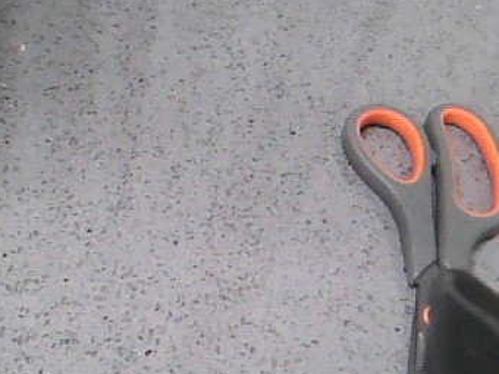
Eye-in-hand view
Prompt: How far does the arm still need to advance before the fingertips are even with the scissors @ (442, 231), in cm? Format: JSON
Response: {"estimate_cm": 17.4}

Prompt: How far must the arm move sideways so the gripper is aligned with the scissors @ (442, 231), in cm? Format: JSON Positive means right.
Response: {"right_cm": 10.2}

